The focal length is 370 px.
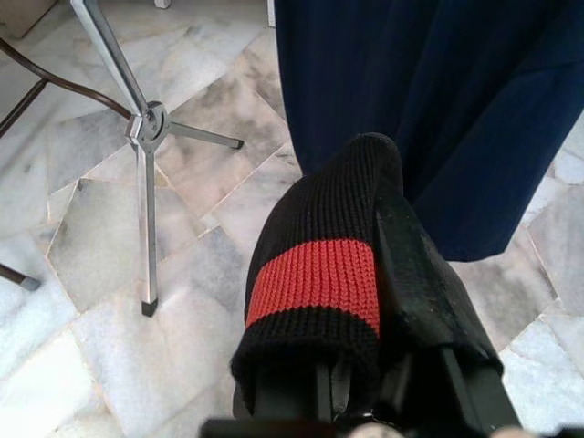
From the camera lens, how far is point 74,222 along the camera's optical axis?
85.7 cm

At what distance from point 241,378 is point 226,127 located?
967 millimetres

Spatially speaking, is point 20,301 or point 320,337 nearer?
point 320,337

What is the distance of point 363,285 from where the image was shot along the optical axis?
0.211ft

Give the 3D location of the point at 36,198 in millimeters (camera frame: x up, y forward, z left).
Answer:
(45, 889, 619)

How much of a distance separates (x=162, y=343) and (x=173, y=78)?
0.746 metres

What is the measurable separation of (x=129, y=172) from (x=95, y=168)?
9.1 centimetres

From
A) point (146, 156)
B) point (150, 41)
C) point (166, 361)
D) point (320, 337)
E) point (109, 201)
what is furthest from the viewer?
point (150, 41)

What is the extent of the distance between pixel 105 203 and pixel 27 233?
0.587 ft

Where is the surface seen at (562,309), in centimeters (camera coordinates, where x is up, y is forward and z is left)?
(-18.8, 75.3, -54.7)

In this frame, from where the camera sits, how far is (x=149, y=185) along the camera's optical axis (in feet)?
2.083

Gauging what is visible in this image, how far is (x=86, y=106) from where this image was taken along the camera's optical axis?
1028 millimetres

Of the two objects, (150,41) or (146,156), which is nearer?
(146,156)

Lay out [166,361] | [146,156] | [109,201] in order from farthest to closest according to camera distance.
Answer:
[109,201]
[166,361]
[146,156]

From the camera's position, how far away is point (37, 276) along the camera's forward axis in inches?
31.36

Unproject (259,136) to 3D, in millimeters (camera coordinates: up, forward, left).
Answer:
(210, 970, 87)

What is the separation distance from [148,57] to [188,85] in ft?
0.617

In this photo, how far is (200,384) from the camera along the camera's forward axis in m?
0.693

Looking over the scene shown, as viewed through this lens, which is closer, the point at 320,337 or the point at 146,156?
the point at 320,337

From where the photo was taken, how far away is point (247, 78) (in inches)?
42.21

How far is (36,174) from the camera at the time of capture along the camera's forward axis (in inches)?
36.26

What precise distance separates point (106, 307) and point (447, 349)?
82.2 cm

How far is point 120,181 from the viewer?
2.983 ft
